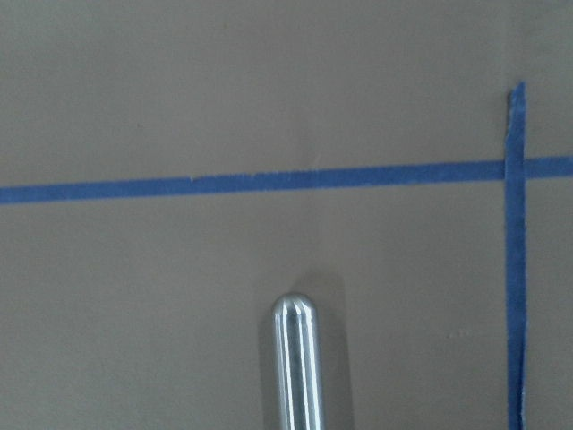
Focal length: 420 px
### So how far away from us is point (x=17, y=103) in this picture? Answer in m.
~0.242 m

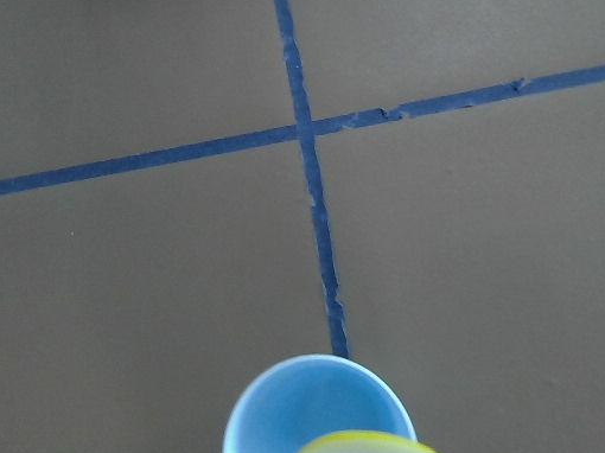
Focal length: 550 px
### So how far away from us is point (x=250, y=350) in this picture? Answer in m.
~0.312 m

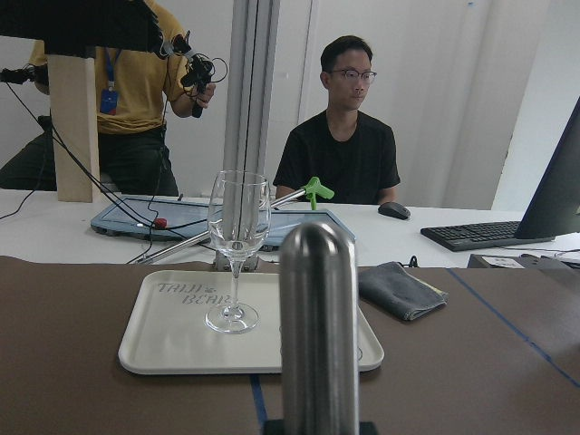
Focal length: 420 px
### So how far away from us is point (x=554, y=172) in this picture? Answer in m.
~0.842 m

